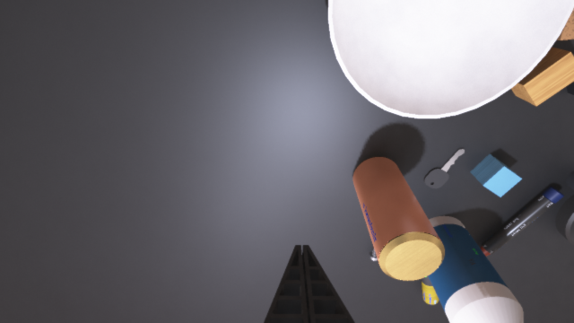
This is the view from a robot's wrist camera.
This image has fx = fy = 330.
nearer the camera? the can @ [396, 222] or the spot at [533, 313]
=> the can @ [396, 222]
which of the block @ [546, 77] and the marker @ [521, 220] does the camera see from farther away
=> the marker
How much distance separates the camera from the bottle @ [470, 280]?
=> 32.5 centimeters
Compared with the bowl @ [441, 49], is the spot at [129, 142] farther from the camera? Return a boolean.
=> true
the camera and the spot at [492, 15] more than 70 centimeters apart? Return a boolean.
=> false
